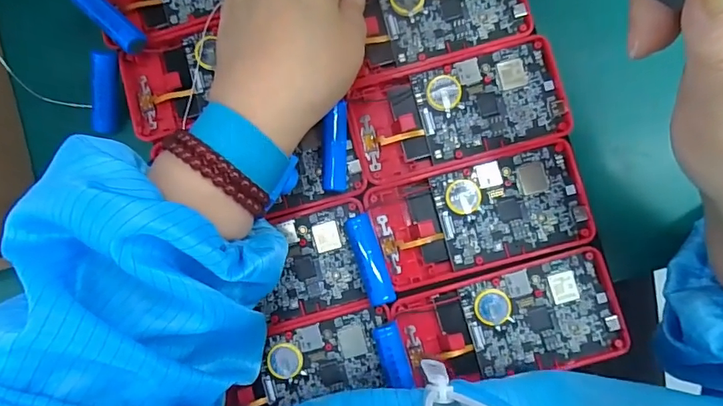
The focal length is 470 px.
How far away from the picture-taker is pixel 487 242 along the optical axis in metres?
0.28

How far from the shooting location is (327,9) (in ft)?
0.75

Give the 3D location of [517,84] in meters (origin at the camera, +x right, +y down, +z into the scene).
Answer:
(0.092, -0.070, 0.280)

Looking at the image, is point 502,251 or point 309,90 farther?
point 502,251

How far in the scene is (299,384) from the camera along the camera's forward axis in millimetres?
276

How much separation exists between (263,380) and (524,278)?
0.531ft

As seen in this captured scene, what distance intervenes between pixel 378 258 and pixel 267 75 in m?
0.11

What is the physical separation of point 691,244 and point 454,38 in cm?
17.9

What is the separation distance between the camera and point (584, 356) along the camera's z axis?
26.7 centimetres

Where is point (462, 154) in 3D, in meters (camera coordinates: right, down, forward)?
(0.060, -0.029, 0.280)

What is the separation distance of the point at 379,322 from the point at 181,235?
135 millimetres

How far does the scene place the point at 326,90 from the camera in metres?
0.23

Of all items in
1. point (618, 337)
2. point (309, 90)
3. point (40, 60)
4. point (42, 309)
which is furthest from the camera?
point (40, 60)

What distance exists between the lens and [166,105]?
29.7cm

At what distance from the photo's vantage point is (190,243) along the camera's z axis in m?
0.18

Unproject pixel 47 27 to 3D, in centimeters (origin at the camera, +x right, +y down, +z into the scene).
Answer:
(-23.9, -13.3, 36.0)

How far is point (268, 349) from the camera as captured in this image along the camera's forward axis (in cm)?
27.6

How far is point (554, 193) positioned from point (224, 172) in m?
0.18

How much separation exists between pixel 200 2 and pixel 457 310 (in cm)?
24.6

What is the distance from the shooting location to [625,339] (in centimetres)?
26.3

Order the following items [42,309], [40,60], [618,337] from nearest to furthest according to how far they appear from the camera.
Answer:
[42,309] → [618,337] → [40,60]

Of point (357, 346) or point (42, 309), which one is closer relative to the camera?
point (42, 309)

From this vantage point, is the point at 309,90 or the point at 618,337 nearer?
the point at 309,90
